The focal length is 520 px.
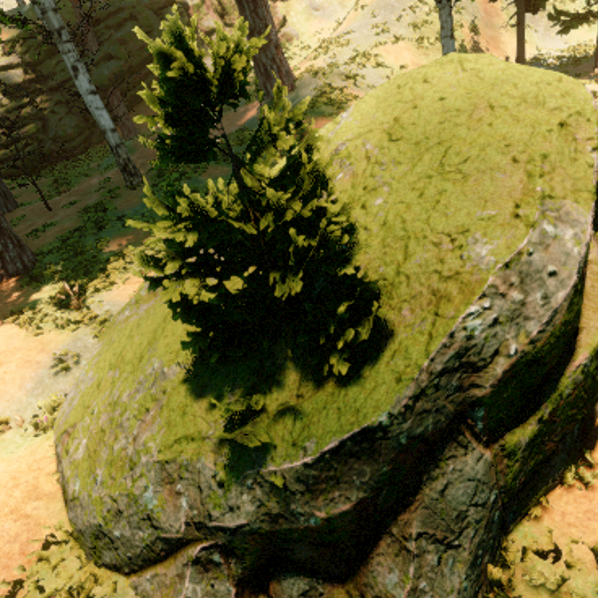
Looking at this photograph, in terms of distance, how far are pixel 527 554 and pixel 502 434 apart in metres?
1.88

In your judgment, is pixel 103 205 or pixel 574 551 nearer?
pixel 574 551

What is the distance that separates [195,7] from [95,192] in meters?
18.9

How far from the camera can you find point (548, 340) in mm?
5599

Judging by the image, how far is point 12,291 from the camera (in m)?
16.0

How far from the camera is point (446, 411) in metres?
5.58

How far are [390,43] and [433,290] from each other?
2607 cm

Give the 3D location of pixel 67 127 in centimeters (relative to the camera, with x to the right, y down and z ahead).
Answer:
(-1361, -1002, 3118)

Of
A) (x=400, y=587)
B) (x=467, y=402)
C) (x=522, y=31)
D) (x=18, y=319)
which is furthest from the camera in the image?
(x=522, y=31)

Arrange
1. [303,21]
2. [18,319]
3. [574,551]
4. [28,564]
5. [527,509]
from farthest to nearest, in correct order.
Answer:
1. [303,21]
2. [18,319]
3. [28,564]
4. [527,509]
5. [574,551]

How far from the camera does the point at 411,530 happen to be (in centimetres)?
603

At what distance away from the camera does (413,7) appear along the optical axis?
28089 millimetres

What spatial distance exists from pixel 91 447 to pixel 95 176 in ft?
70.2

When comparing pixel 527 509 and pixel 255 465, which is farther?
pixel 527 509

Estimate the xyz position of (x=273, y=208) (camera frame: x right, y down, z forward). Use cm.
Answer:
(-27, -99, 583)

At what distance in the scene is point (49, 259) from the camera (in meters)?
17.4

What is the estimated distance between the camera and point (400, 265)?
6.26m

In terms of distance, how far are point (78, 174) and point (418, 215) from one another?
2543 cm

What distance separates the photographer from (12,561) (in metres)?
8.34

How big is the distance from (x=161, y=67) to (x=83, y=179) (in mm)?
24483

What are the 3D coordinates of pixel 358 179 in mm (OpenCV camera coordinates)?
(882, -1745, 7747)

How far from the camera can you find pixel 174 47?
518 cm

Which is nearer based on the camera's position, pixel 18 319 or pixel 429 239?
pixel 429 239
